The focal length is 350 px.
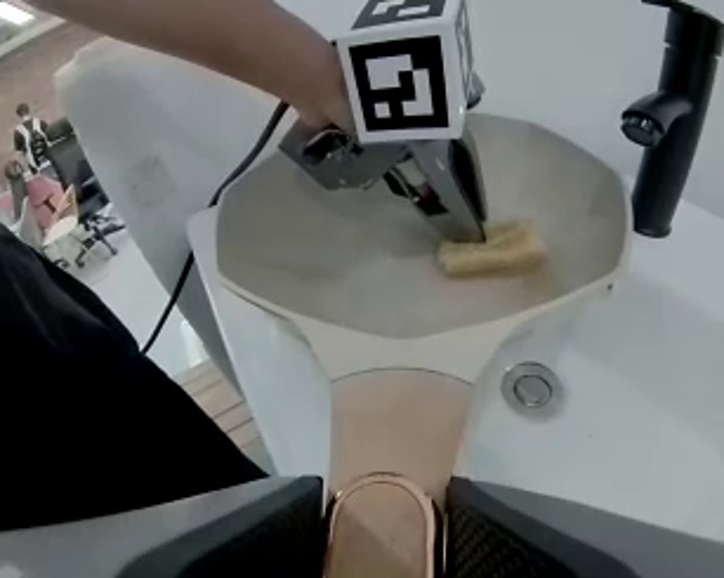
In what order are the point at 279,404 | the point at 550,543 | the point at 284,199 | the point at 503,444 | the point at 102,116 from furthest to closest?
the point at 102,116 → the point at 284,199 → the point at 503,444 → the point at 279,404 → the point at 550,543

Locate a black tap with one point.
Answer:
[670,133]

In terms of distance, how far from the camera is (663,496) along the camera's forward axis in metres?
0.18

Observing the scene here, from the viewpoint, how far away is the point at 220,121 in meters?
0.41

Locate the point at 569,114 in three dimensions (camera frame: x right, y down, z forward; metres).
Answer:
(0.241, -0.210, 0.360)

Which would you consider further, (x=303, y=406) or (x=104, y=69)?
(x=104, y=69)

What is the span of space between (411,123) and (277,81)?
95 mm

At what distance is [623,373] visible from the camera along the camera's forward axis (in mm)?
246

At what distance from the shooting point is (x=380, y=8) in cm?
17.1

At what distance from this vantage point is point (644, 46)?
24.8cm

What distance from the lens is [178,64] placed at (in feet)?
1.18

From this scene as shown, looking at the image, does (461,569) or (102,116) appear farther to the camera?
(102,116)

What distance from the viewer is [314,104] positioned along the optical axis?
23.3cm

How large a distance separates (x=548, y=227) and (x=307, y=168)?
0.20m

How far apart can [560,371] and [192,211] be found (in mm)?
465

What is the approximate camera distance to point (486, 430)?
0.27 metres

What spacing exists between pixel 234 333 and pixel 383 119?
7.03 inches

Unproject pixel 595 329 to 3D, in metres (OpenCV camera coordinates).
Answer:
(0.203, 0.033, 0.271)

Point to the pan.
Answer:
(343, 284)
